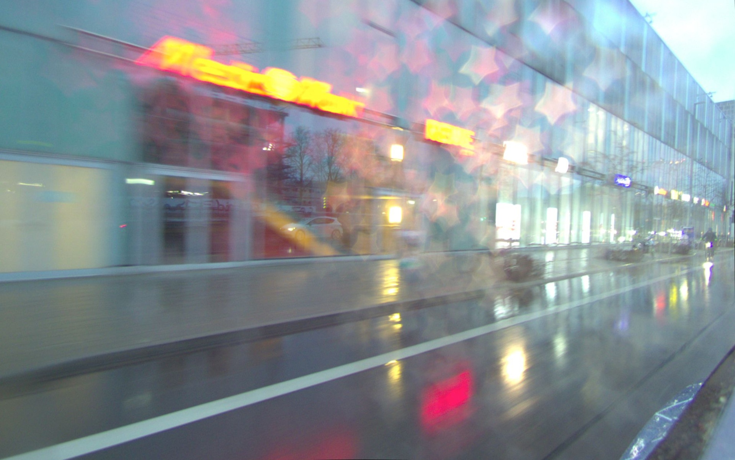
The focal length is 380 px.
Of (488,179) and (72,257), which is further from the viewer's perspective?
(488,179)

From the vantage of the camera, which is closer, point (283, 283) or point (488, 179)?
point (283, 283)

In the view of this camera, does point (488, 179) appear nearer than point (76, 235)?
No

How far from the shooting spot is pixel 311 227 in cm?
2373

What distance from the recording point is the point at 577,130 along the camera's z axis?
22740 mm

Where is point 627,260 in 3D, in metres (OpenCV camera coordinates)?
(11.84, 1.49, 17.01)

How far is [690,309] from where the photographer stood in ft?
23.8

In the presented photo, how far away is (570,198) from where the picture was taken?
23.0 m

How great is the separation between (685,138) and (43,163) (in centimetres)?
5088

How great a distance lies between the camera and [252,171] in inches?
398

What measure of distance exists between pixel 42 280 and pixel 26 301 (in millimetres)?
1788

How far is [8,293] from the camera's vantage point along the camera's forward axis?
282 inches

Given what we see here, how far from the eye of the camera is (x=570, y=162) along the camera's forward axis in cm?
2206

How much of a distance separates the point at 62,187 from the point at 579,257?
1802 centimetres

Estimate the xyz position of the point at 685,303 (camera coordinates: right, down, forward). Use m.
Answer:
(6.59, 1.53, 7.75)

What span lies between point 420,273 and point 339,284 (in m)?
2.53

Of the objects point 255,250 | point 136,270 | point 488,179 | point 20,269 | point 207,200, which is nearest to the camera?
point 20,269

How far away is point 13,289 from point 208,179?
13.9 feet

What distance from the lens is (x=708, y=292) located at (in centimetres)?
901

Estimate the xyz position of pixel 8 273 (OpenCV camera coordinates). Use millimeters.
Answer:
(-6759, 885, 7247)

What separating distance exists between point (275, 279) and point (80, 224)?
13.6 feet

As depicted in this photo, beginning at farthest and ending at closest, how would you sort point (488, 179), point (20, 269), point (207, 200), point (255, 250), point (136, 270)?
point (488, 179) > point (255, 250) > point (207, 200) > point (136, 270) > point (20, 269)

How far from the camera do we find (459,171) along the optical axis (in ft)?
52.1
